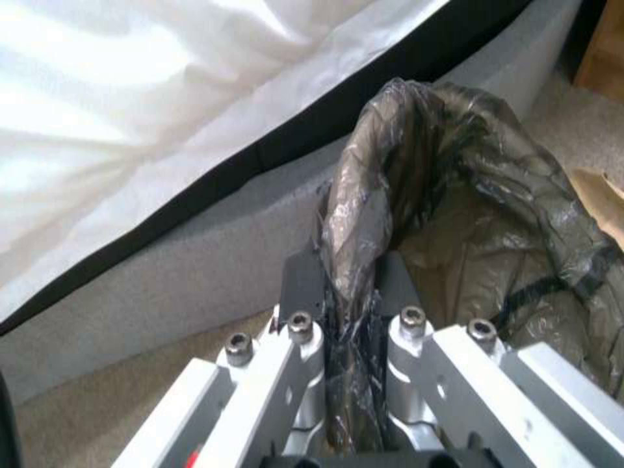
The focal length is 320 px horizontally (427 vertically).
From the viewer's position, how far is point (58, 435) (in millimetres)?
510

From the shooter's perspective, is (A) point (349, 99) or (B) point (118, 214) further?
(A) point (349, 99)

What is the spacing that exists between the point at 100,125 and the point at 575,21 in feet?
2.996

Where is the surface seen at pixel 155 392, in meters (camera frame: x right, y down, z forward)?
(-0.256, 0.192, 0.523)

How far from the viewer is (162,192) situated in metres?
0.310

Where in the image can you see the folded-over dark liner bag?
(455, 195)

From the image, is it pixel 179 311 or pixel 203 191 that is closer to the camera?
pixel 203 191

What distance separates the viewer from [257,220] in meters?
0.424

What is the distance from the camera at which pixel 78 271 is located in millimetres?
357

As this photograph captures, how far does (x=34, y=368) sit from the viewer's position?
0.491 m

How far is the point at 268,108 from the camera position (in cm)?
32.0

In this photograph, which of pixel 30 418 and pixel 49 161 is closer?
pixel 49 161

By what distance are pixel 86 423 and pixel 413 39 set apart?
0.654 meters

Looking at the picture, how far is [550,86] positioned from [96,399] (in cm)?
101.3

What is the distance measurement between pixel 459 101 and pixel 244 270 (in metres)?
0.361

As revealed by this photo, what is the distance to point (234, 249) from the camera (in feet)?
1.456

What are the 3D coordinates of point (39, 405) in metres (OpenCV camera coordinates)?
(-0.457, 0.212, 0.534)

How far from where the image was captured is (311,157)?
17.43 inches
